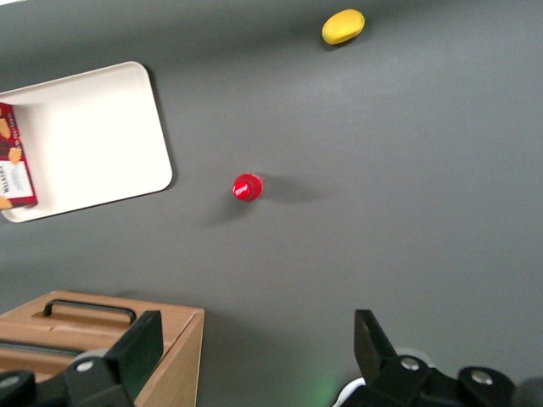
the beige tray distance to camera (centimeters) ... 68
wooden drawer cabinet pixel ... [102, 343]
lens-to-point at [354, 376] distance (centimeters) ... 72
